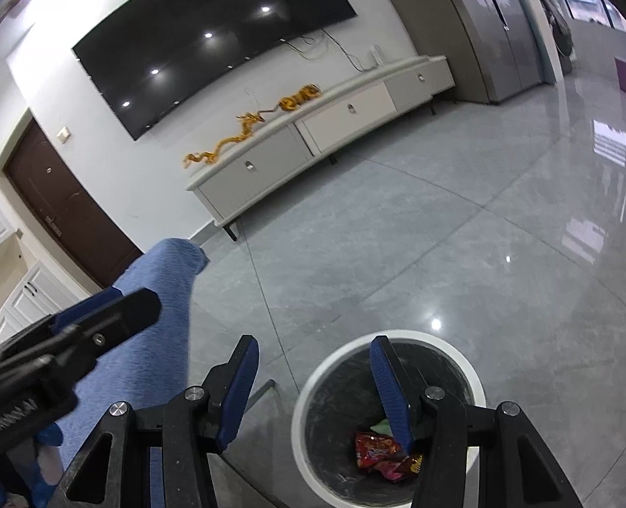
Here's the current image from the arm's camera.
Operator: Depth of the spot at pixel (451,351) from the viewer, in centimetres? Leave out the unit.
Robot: 28.9
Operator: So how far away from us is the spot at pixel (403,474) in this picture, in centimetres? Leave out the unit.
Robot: 31.5
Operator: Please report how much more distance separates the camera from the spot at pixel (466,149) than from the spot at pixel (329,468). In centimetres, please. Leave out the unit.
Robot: 77.8
